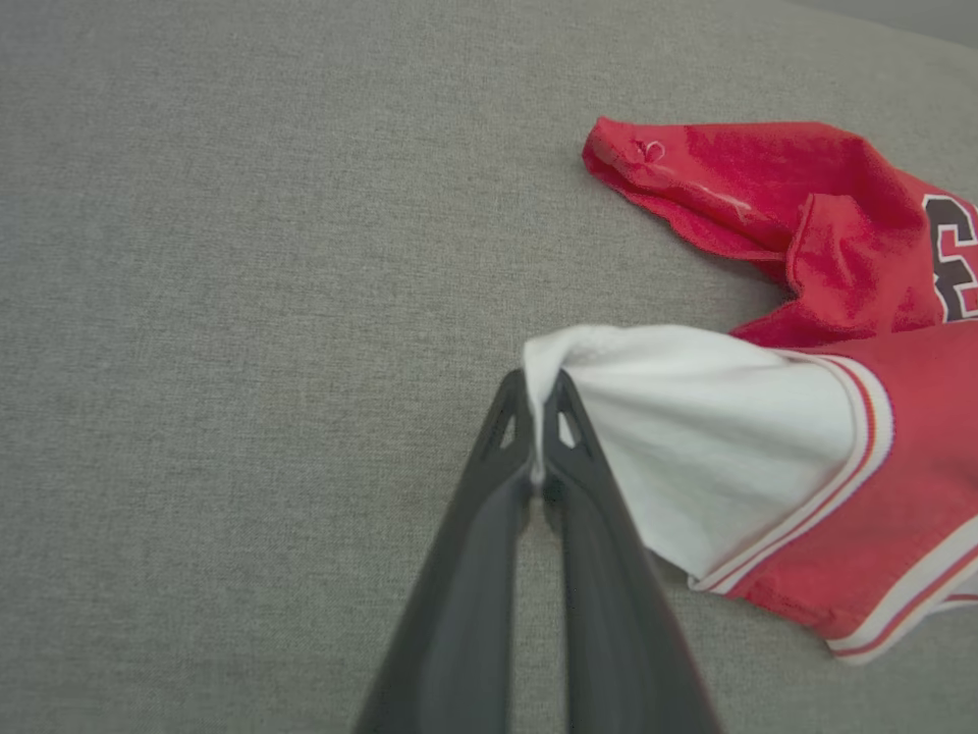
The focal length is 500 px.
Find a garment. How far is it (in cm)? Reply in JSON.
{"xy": [962, 490], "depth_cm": 18.8}
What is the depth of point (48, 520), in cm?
16.7
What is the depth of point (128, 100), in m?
0.230
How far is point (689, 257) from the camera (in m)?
0.238
